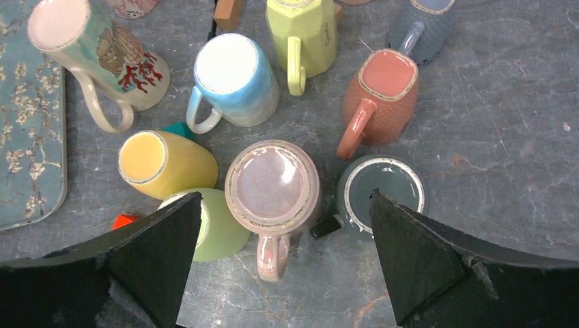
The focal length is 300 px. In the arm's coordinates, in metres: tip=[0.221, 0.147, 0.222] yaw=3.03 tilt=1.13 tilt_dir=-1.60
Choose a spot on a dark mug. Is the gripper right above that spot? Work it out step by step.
Dark mug: pixel (380, 171)
Going straight down, the gripper lands at: (306, 212)
Offset right in the picture ≈ 0.066 m
Offset up in the picture ≈ 0.039 m
Picture right, in the arm's axes = (cos(yaw), sin(yaw)) = (cos(3.03), sin(3.03)) = (-0.994, 0.111)
Picture up, in the arm's axes = (-sin(yaw), cos(yaw)) = (-0.111, -0.994)
Move = offset right × picture right + offset up × picture up = 0.066 × (-0.994, 0.111) + 0.039 × (-0.111, -0.994) = (-0.070, -0.031) m
Goal = tip + move = (0.221, 0.147) + (-0.070, -0.031) = (0.151, 0.116) m
Length of the move = √((-0.070)² + (-0.031)²) = 0.077 m
Lined up (within 0.02 m)? 0.077 ≥ 0.02, so no
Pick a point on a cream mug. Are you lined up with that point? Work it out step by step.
Cream mug: pixel (113, 65)
Going straight down, the gripper lands at: (306, 212)
Offset right in the picture ≈ -0.225 m
Offset up in the picture ≈ 0.173 m
Picture right, in the arm's axes = (cos(yaw), sin(yaw)) = (cos(3.03), sin(3.03)) = (-0.994, 0.111)
Picture up, in the arm's axes = (-sin(yaw), cos(yaw)) = (-0.111, -0.994)
Move = offset right × picture right + offset up × picture up = -0.225 × (-0.994, 0.111) + 0.173 × (-0.111, -0.994) = (0.204, -0.197) m
Goal = tip + move = (0.221, 0.147) + (0.204, -0.197) = (0.425, -0.050) m
Length of the move = √(0.204² + (-0.197)²) = 0.284 m
Lined up (within 0.02 m)? 0.284 ≥ 0.02, so no
